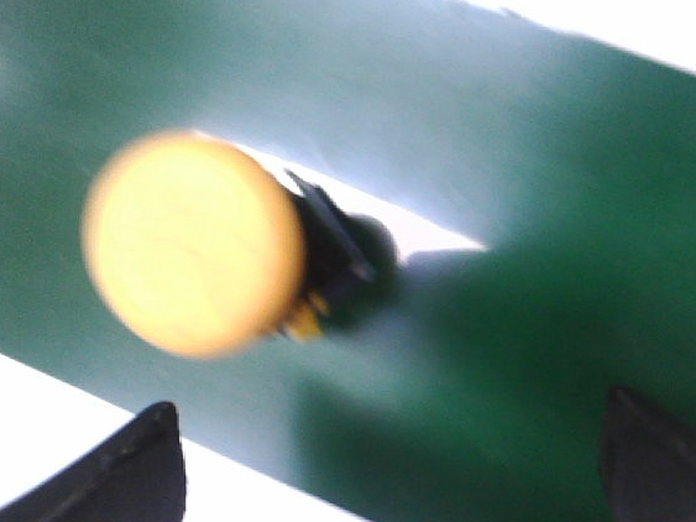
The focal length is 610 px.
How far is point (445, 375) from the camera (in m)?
0.176
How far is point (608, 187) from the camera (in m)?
0.169
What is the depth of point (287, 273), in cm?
10.8
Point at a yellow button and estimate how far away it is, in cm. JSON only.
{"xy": [194, 246], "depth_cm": 10.8}
